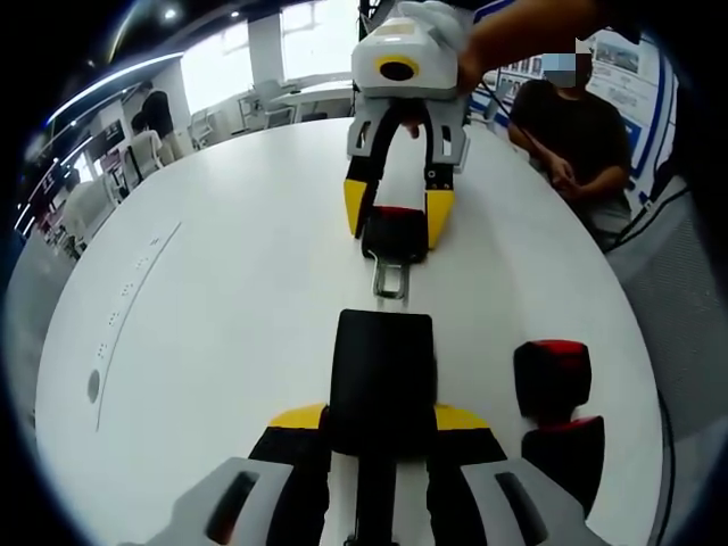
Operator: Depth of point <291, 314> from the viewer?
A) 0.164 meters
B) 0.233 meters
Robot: A)
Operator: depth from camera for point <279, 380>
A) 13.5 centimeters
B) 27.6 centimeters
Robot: A)
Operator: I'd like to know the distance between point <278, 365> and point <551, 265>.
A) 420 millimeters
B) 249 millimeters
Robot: B)
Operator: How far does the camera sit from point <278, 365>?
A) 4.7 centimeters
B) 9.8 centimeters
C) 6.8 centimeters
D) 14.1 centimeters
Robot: D)
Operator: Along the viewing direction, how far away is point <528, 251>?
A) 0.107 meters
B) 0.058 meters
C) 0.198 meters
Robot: C)
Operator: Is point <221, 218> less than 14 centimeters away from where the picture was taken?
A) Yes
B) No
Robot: B)
